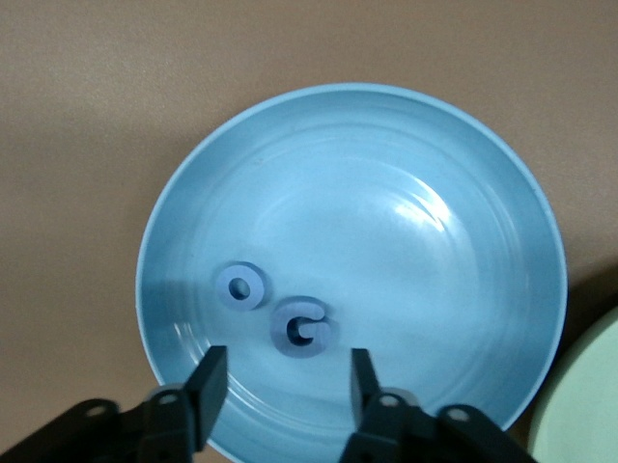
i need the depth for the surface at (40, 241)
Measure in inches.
7.8 inches.
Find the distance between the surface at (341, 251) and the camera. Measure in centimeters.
It's 18.9 centimeters away.
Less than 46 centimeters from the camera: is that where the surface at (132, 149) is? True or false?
true
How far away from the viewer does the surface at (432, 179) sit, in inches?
7.0 inches.
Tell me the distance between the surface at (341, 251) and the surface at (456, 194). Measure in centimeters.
Around 6.1 centimeters, point to point.
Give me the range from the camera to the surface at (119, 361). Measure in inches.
It's about 8.3 inches away.
